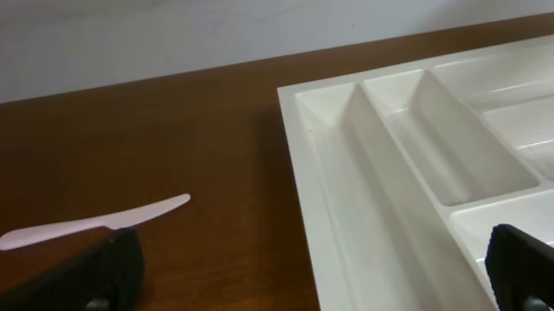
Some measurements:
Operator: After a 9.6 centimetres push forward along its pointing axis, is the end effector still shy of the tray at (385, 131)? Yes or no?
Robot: yes
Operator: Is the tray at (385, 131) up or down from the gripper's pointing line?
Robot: down
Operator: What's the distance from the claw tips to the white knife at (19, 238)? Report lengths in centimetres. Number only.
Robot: 37.6
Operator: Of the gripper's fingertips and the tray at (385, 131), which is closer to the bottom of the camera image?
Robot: the gripper's fingertips
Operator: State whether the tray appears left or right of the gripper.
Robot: right
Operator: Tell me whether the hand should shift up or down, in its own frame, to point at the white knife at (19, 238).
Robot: down
